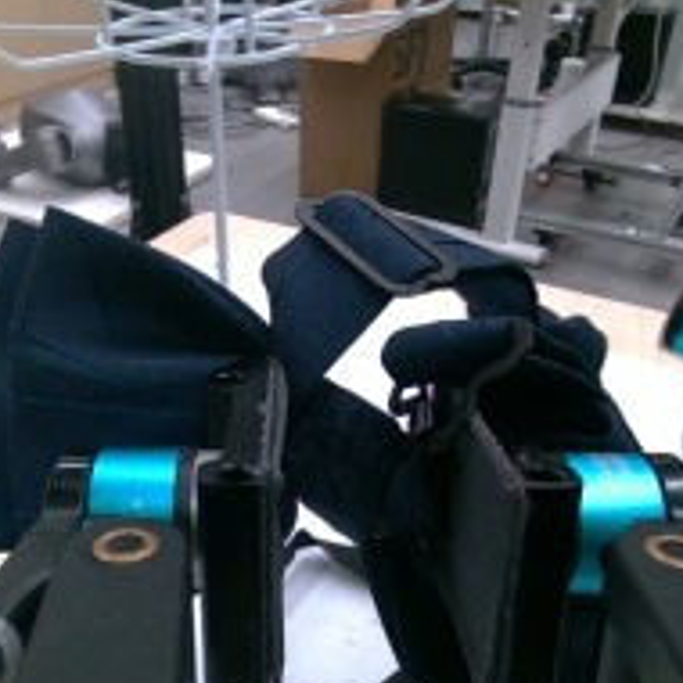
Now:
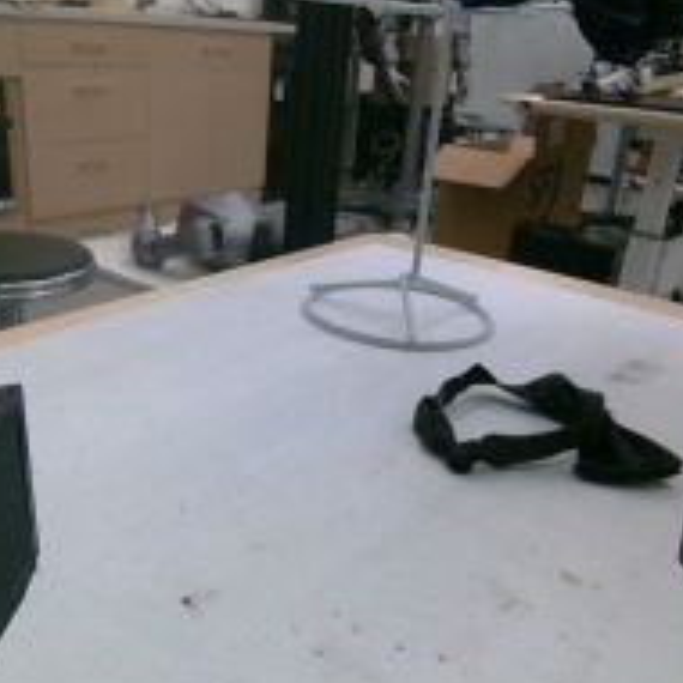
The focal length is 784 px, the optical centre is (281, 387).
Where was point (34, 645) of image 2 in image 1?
out of view
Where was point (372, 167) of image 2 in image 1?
hidden
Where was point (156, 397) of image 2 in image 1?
out of view
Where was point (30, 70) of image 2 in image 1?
out of view
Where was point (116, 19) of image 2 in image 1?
out of view
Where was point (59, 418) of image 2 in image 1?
out of view
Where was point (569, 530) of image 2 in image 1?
out of view
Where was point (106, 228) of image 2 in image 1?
out of view
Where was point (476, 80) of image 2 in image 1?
out of view
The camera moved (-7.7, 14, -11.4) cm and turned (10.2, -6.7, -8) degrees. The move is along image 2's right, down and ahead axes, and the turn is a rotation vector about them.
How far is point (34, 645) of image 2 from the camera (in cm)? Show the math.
Match in image 1: out of view, so can't triangulate
Depth by eye ≈ 25.1 cm
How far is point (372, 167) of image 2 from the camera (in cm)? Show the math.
Match in image 1: hidden, so can't triangulate
Depth by eye ≈ 357.0 cm
